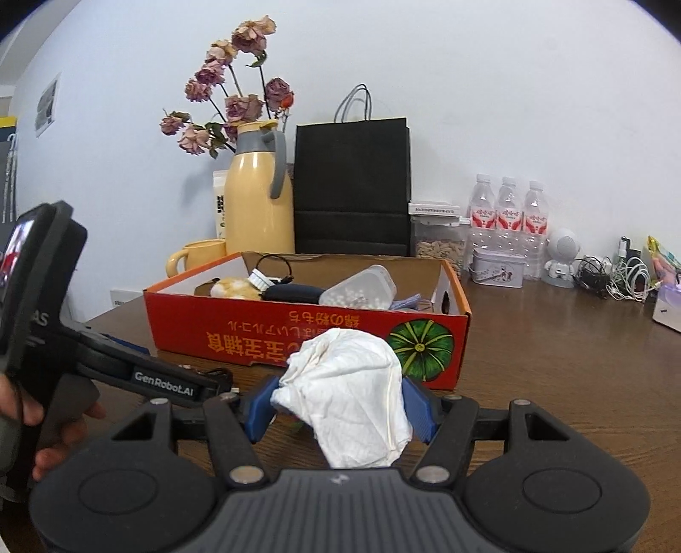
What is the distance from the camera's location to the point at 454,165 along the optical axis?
0.642 meters

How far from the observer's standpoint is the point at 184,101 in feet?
2.512

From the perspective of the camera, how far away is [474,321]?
1.338 feet

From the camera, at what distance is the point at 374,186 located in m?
0.608

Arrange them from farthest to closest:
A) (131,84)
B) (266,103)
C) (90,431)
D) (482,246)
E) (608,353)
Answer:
(131,84) > (482,246) > (266,103) > (608,353) > (90,431)

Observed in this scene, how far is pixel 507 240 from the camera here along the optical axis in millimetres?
613

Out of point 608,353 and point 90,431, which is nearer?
point 90,431

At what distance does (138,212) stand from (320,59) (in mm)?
820

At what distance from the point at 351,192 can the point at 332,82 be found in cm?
32.8

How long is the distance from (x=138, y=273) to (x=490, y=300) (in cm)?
118.5

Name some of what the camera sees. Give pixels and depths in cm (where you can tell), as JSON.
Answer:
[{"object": "red cardboard box", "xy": [298, 336]}, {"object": "clear plastic container", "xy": [361, 289]}, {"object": "tabletop", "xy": [553, 340], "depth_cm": 33.9}, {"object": "crumpled white tissue", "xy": [350, 396], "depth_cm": 12.0}]

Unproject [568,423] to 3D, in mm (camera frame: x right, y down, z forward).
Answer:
(188, 96, 198)

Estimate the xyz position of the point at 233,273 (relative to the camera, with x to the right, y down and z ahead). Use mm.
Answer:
(-167, -53, 472)

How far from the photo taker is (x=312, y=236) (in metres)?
0.682

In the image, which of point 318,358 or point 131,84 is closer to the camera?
point 318,358

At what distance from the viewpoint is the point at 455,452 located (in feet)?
0.207

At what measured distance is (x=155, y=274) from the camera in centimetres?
101.5

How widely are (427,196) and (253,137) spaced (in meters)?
0.408
